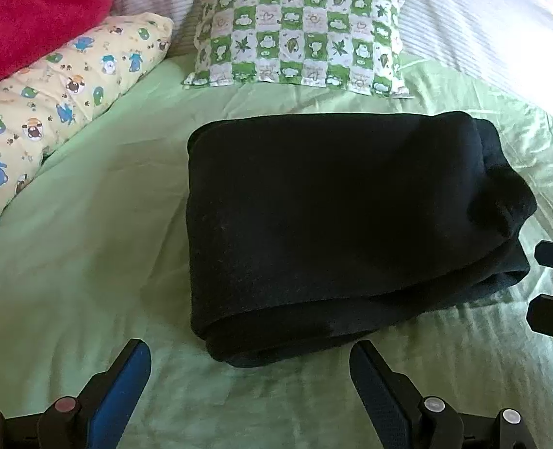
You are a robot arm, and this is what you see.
- Depth to the spot at pixel x=375, y=180, please.
- Roughly 17.2 centimeters.
- Depth to the spot at pixel x=169, y=329, please.
- Roughly 15.8 centimeters.
- Depth to the spot at pixel x=337, y=61, please.
- Roughly 40.7 centimeters.
- Depth to the spot at pixel x=234, y=11, please.
- Roughly 39.3 centimeters.
- Depth to the spot at pixel x=150, y=428, please.
- Roughly 11.4 centimeters.
- Depth to the spot at pixel x=218, y=303, please.
- Roughly 11.9 centimeters.
